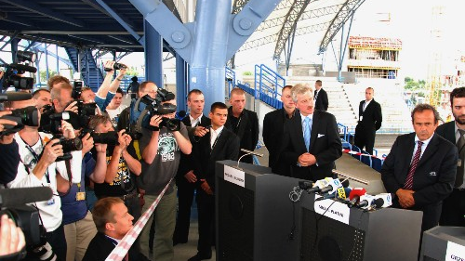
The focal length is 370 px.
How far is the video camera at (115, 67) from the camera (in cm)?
473.0
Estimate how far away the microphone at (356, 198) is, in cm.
224.2
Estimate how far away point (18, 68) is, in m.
2.94
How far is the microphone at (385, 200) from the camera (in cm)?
225.0
